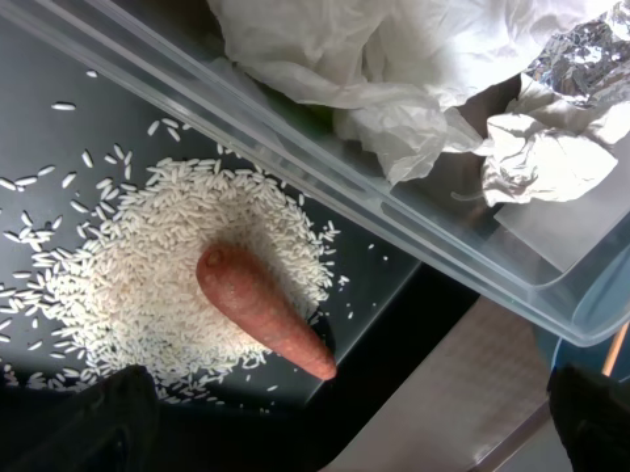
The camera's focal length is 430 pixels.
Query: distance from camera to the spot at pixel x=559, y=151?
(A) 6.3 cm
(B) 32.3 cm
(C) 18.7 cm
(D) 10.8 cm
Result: (C)
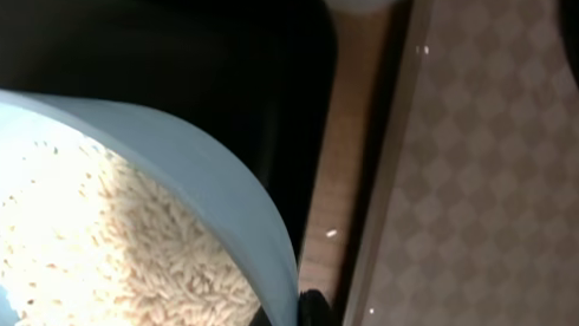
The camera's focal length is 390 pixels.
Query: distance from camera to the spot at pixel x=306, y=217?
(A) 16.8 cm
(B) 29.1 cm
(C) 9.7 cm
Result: (A)
